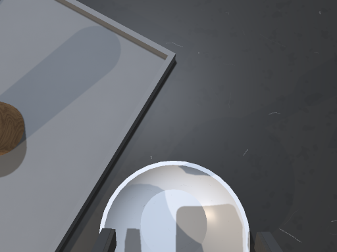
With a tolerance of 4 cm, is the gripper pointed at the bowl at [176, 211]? Yep
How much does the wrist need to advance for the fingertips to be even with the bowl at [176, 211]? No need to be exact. Approx. 0.05 m
